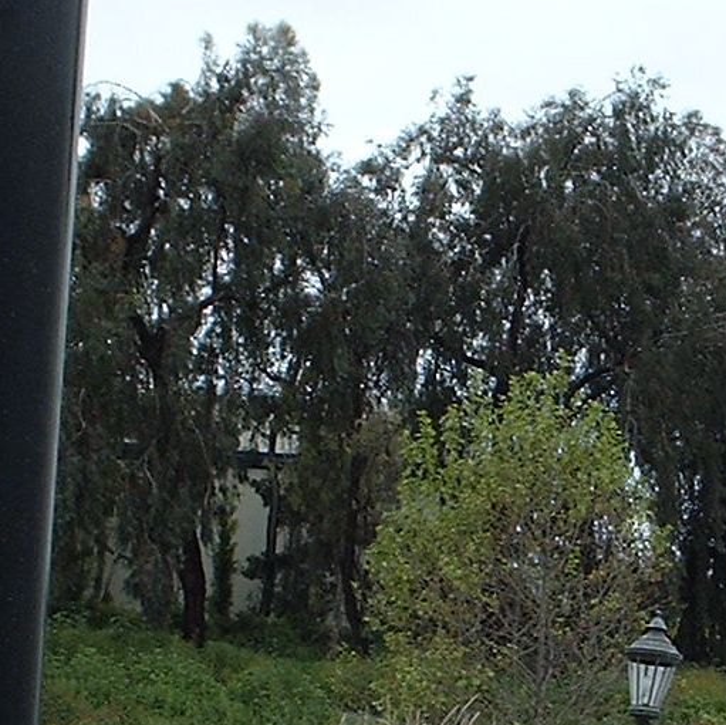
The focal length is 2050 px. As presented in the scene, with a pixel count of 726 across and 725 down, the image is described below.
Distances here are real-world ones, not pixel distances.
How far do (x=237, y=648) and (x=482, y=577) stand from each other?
22.2m

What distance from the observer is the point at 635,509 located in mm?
21775

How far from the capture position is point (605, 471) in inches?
840

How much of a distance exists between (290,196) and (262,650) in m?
9.91

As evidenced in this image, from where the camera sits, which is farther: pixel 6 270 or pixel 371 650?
pixel 371 650

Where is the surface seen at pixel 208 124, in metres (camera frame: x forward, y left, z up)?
(42.96, 3.20, 4.92)

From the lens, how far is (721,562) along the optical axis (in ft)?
153

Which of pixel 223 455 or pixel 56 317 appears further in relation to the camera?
pixel 223 455

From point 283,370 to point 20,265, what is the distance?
4122cm

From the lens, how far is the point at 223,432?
41.9 meters

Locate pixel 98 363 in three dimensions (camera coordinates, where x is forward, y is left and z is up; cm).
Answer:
(3985, 509, -2)

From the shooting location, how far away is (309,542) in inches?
1828

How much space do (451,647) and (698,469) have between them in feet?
79.2

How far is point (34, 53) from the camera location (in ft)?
7.58

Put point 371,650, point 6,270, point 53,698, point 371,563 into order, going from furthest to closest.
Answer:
point 371,650 → point 53,698 → point 371,563 → point 6,270

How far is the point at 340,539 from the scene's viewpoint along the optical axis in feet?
148

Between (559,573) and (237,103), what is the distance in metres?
24.2

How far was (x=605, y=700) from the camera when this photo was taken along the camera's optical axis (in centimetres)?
2077

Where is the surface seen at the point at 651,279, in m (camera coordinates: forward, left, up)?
(45.01, -6.36, 1.84)

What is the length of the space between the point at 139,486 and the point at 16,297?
38615 mm

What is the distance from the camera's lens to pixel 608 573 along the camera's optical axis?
21337 millimetres

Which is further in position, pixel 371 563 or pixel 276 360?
pixel 276 360

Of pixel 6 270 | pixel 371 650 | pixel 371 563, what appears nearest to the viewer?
pixel 6 270
